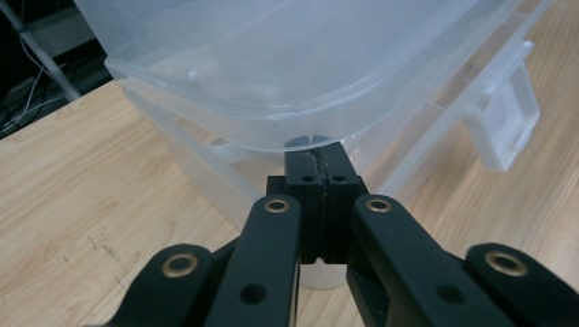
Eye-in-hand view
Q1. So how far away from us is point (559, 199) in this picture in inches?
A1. Roughly 8.7 inches.

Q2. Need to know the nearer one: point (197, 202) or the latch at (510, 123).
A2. The latch at (510, 123).

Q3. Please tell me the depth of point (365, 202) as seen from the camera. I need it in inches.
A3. Roughly 3.2 inches.

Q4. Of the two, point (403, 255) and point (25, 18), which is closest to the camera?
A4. Point (403, 255).

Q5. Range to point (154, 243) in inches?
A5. Roughly 9.0 inches.

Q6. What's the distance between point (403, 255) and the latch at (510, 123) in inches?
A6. Roughly 6.9 inches.

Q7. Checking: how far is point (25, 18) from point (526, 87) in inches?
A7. Roughly 71.7 inches.

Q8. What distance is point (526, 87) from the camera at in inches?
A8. Roughly 7.7 inches.

